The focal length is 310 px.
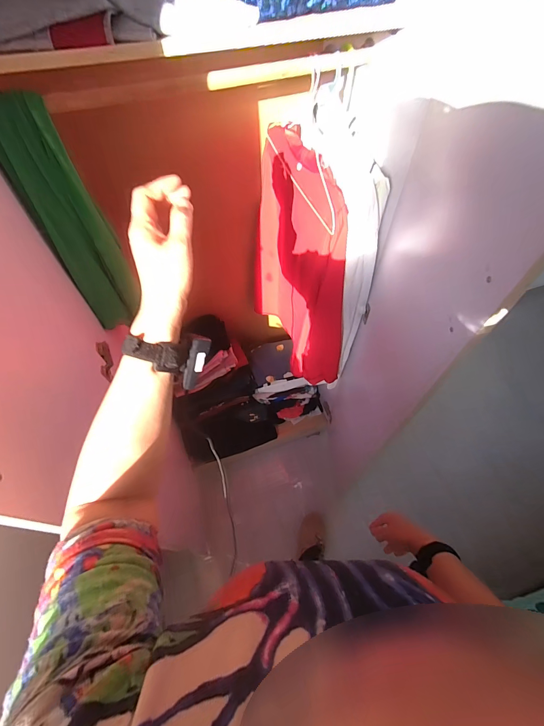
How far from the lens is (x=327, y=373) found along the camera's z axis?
1.030 meters

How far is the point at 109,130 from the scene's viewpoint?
2.574 feet

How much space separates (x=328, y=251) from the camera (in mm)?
688

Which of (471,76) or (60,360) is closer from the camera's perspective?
(471,76)

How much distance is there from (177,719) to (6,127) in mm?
731

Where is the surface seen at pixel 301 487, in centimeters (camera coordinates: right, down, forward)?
(15.6, 65.5, 164.4)

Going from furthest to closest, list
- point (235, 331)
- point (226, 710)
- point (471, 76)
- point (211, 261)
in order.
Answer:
point (235, 331)
point (211, 261)
point (471, 76)
point (226, 710)

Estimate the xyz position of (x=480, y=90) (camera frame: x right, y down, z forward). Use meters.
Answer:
(0.283, -0.369, 0.426)

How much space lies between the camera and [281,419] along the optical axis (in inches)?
60.82

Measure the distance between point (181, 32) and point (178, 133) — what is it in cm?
48.2

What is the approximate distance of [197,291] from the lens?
3.972ft

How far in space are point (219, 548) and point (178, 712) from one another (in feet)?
4.517

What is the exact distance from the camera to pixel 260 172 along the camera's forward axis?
2.966ft

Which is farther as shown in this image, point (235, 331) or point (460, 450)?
point (460, 450)

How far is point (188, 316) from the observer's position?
1.238 m

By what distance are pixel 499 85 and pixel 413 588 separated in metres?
0.594

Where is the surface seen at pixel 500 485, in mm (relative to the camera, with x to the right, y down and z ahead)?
(1089, 582, 1495)

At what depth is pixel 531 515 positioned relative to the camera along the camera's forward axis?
142.0 cm

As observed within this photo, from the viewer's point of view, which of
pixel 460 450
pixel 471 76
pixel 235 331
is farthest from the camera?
pixel 460 450

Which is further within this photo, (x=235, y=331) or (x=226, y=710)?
(x=235, y=331)

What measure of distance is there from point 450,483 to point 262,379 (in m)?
1.118

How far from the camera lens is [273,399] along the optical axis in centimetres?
148.8

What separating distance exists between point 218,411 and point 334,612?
46.01 inches
